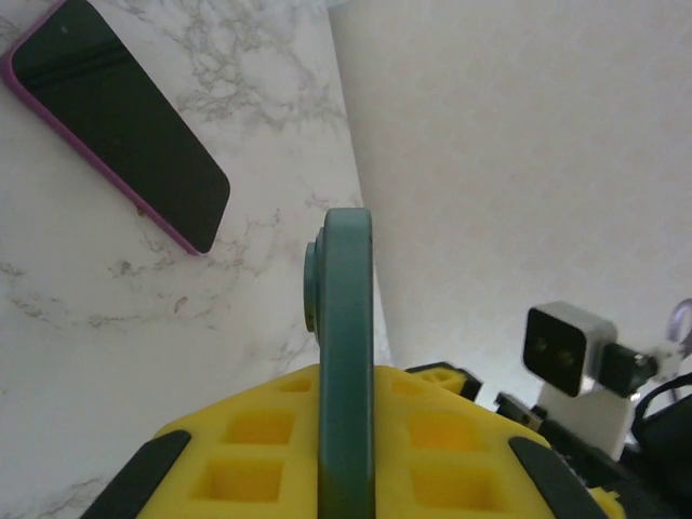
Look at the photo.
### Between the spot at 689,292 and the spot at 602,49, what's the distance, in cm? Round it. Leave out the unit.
34

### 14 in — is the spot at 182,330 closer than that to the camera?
Yes

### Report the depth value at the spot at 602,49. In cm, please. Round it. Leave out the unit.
55

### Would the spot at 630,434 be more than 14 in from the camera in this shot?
No

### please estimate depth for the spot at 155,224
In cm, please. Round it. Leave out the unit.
25

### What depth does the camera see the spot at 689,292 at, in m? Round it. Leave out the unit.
0.57

